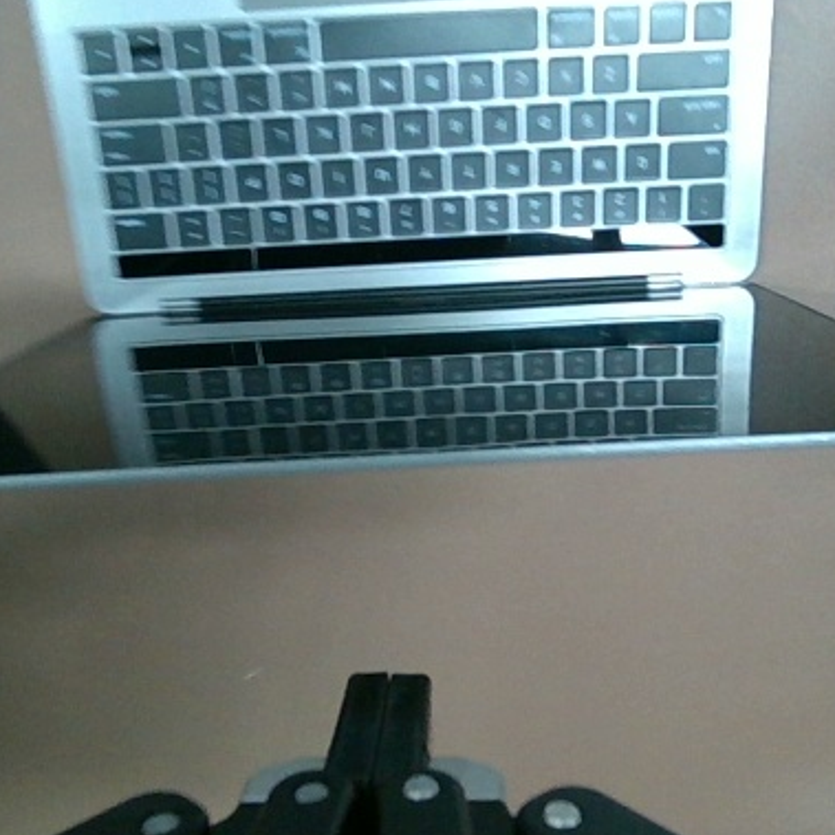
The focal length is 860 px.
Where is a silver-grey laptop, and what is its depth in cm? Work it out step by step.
Pixel: (335, 78)
Endpoints: (49, 88), (765, 88)
Apparent span = 765 - 49 = 716 px
Real span ≈ 30.1 cm
Depth = focal length × real span / apparent span = 860 × 30.1 / 716 = 36.2 cm
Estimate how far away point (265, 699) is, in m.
0.464
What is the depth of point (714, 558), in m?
0.438
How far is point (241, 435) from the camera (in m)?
0.240
